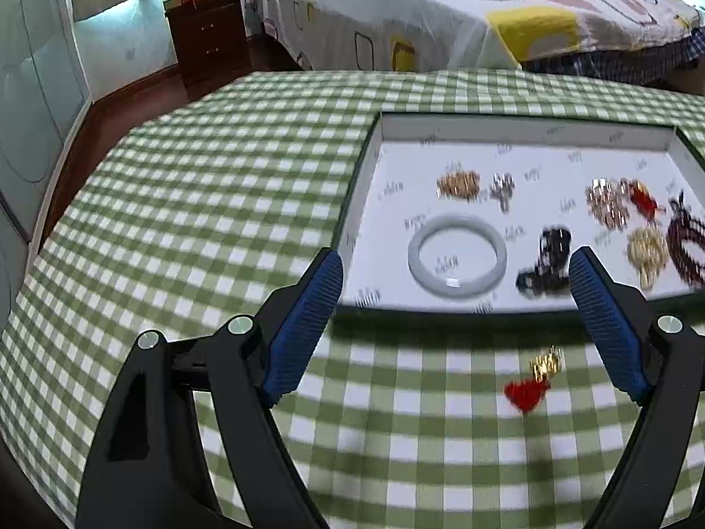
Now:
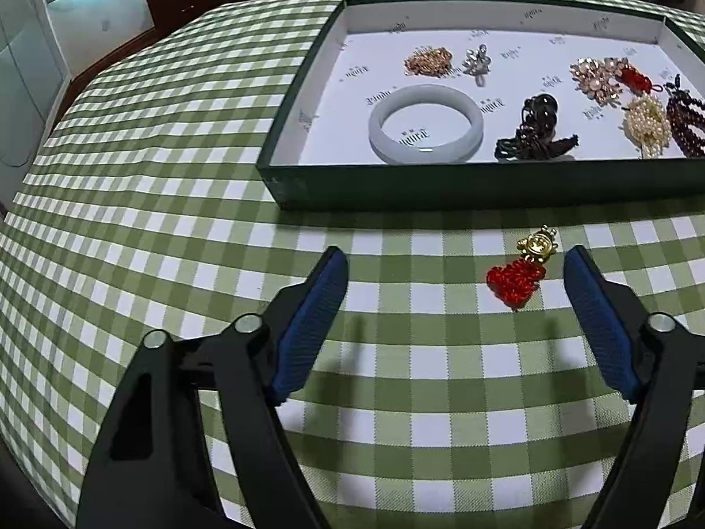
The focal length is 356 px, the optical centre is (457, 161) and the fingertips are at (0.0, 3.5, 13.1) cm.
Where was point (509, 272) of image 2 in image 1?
[522, 386]
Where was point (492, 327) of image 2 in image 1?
[507, 427]
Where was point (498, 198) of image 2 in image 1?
[517, 327]
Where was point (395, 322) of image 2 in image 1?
[433, 422]
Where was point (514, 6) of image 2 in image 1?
[537, 124]
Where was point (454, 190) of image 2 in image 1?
[481, 321]
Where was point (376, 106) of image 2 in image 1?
[414, 232]
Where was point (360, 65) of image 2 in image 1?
[396, 181]
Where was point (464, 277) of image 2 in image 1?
[487, 388]
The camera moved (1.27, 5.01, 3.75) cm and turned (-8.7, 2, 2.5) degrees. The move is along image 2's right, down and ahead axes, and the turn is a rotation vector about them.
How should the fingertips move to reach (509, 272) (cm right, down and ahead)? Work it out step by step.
Match in image 1: (522, 386)
Lens distortion: too large to triangulate
Estimated depth ≈ 14.7 cm
Right of the camera ≈ 2.2 cm
Down from the camera ≈ 4.8 cm
Offset = (right, down, depth) - fingertips = (2.2, 4.8, 14.7) - (0.0, 3.5, 13.1) = (2.2, 1.3, 1.6) cm
Would the fingertips close on that exact spot? maybe
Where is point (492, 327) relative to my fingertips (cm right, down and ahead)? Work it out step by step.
Match in image 1: (507, 427)
Lens distortion: too large to triangulate
Estimated depth ≈ 13.6 cm
Right of the camera ≈ 1.5 cm
Down from the camera ≈ 6.9 cm
Offset = (right, down, depth) - fingertips = (1.5, 6.9, 13.6) - (0.0, 3.5, 13.1) = (1.5, 3.4, 0.5) cm
Would the fingertips close on that exact spot? no
